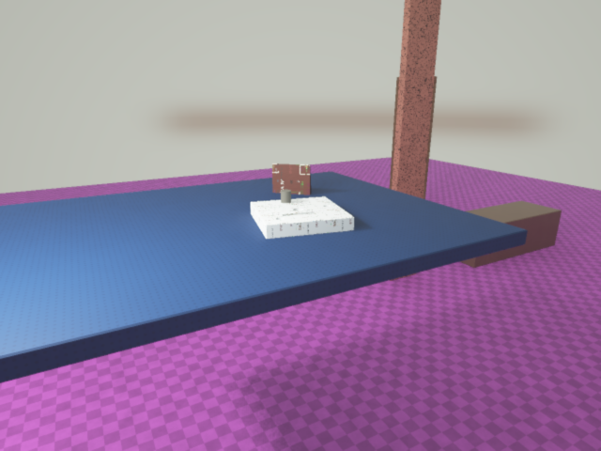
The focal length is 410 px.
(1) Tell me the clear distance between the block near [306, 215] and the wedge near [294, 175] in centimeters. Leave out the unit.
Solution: 12.3
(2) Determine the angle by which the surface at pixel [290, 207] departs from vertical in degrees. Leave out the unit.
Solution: 86
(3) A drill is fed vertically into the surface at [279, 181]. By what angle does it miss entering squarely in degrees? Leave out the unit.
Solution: 90
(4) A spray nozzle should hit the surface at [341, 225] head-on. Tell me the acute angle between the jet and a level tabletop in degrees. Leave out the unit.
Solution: 0
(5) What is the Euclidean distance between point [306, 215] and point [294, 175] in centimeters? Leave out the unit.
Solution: 27.6
